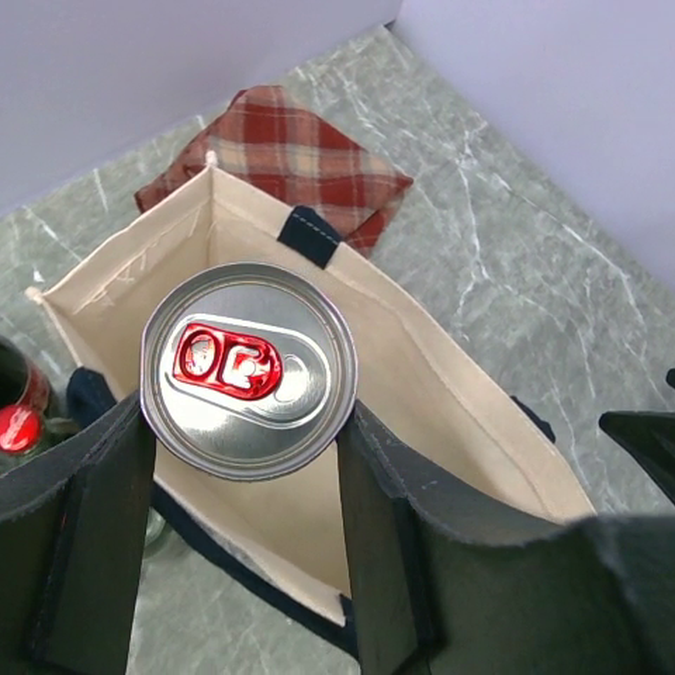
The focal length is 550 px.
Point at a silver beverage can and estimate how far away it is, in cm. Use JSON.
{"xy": [249, 359], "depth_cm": 12.9}
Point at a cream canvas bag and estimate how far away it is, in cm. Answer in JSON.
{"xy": [426, 390], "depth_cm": 37.3}
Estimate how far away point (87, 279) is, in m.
0.328
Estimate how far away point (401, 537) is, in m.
0.068
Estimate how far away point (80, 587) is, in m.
0.080
